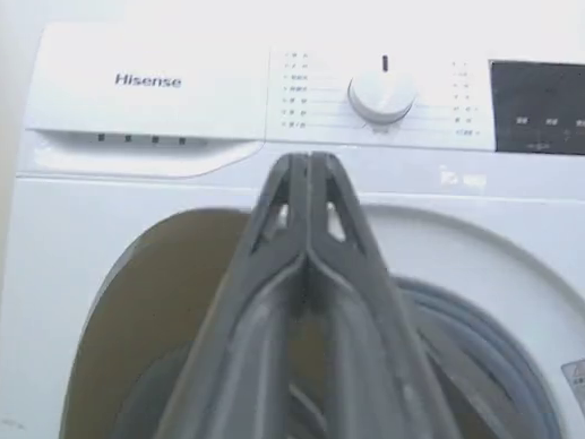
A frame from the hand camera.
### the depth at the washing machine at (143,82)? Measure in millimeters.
About 488 mm

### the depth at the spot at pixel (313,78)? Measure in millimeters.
About 481 mm

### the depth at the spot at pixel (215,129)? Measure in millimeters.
About 482 mm

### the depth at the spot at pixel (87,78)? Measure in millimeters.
About 489 mm

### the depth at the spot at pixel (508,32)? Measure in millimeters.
About 912 mm

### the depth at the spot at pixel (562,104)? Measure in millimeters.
About 476 mm

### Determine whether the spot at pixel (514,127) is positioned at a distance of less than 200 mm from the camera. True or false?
False

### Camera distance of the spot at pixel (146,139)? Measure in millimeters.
About 484 mm

